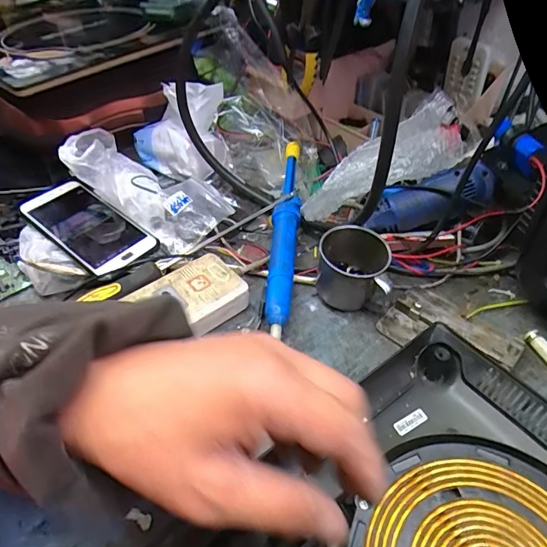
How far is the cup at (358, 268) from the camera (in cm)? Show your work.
Opposite edges: (350, 224), (350, 312)
True size ≈ 9.0 cm
Size in the image = 312 - 224 = 88 px
Focal length ≈ 430 px
Distance from the camera = focal length × true size / size in the image = 430 × 9.0 / 88 = 44.0 cm
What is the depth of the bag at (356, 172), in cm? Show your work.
Opposite edges: (304, 219), (457, 111)
True size ≈ 20.6 cm
Size in the image = √((457 - 304)² + (219 - 111)²) = 187 px
Distance from the camera = focal length × true size / size in the image = 430 × 20.6 / 187 = 47.4 cm
